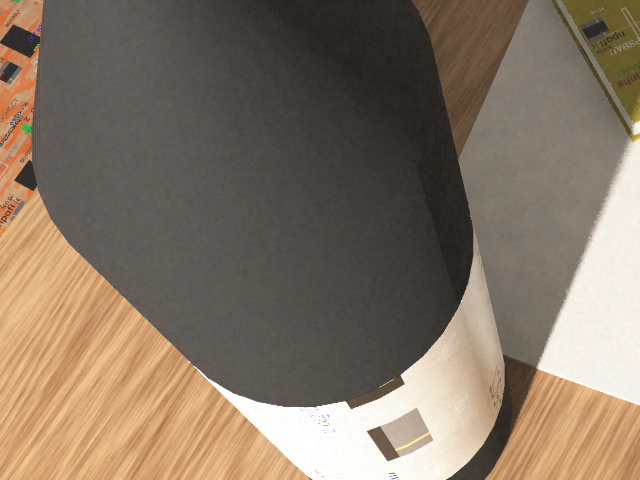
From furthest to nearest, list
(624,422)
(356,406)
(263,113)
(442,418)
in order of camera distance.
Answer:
1. (624,422)
2. (442,418)
3. (356,406)
4. (263,113)

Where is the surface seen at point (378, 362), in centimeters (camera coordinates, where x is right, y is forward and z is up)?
(1.4, 27.1, -2.9)

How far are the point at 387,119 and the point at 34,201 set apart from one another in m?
0.342

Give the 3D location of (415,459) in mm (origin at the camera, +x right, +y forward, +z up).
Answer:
(30, 351, -68)

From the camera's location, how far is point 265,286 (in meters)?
0.217

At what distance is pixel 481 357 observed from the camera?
0.336 metres

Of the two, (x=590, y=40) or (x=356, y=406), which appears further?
(x=590, y=40)

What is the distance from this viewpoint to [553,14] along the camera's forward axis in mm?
501

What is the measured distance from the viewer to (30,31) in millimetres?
1746

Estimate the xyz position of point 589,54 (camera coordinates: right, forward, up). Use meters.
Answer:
(0.115, 0.483, 0.079)

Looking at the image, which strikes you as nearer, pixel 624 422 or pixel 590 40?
pixel 624 422

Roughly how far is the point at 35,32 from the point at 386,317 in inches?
62.72

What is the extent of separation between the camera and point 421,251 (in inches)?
9.64

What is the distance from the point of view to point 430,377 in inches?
11.84

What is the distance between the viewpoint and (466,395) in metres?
0.337

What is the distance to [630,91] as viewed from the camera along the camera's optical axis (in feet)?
1.507

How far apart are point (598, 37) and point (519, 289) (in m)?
0.113

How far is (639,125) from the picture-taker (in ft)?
1.514

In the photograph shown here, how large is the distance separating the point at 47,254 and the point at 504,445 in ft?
0.726

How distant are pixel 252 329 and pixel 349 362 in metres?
0.037

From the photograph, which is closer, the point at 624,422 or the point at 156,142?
the point at 156,142

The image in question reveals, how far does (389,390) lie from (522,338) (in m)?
0.165

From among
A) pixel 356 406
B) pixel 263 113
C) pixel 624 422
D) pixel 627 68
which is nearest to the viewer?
pixel 263 113
